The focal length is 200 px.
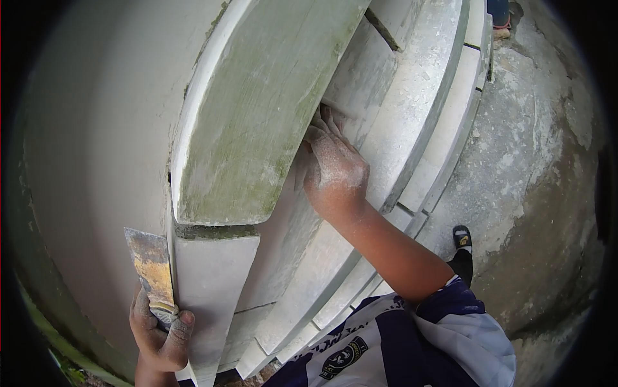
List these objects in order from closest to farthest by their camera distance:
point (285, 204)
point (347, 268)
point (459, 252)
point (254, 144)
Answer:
point (254, 144) → point (285, 204) → point (347, 268) → point (459, 252)

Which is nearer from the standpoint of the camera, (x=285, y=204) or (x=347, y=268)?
(x=285, y=204)

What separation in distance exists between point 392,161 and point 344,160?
5.01 inches

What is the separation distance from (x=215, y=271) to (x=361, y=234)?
177 millimetres

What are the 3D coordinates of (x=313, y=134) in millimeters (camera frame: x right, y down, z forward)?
(5, -64, 204)

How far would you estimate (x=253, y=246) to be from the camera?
0.17 m

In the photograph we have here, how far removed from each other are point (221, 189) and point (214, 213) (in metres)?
0.02

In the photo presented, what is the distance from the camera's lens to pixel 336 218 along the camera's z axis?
9.38 inches

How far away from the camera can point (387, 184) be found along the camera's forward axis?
29.6 cm

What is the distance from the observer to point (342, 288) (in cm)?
65.1

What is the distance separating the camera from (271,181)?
0.14 metres

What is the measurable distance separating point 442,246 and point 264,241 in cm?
117.6

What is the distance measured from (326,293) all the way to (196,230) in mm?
341

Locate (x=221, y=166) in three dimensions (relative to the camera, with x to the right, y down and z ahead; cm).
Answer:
(-5.2, -1.7, 10.8)

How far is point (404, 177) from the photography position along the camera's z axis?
1.014ft

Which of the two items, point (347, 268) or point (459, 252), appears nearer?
point (347, 268)

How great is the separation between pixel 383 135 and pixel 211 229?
0.28 m

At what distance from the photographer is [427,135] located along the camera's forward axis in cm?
28.9

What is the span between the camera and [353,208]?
0.23 meters

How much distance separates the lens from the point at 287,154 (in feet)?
0.45

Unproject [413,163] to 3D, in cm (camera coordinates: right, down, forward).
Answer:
(18.0, -5.3, 30.5)

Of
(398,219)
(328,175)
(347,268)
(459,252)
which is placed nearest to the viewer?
(328,175)
